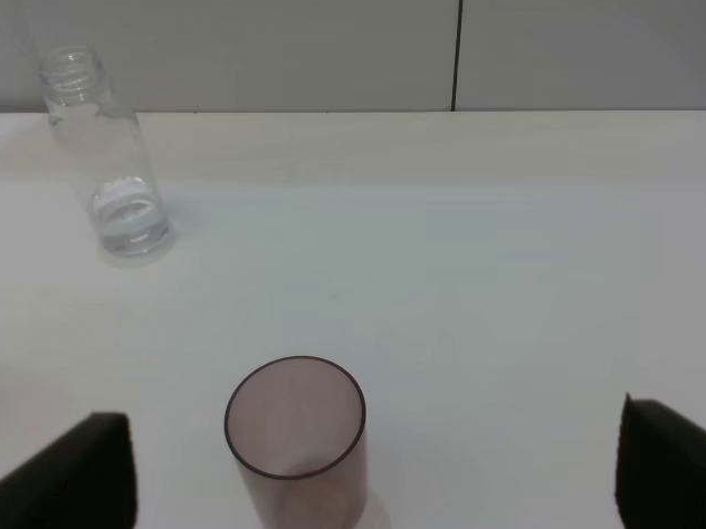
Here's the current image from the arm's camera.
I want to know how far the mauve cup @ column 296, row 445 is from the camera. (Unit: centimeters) 40.0 centimeters
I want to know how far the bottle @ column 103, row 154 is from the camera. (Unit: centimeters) 50.0 centimeters
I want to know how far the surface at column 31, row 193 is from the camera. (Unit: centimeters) 62.1 centimeters
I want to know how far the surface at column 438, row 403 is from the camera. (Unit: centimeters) 44.4 centimeters
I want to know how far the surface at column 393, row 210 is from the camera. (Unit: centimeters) 59.2 centimeters
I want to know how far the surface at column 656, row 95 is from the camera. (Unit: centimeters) 70.8 centimeters
